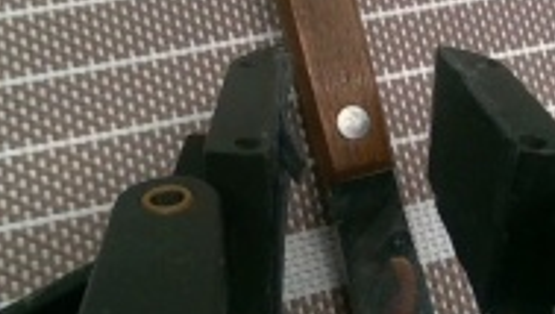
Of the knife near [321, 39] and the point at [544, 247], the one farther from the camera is the knife near [321, 39].
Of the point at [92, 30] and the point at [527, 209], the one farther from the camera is the point at [92, 30].
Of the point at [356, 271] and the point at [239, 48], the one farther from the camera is the point at [239, 48].
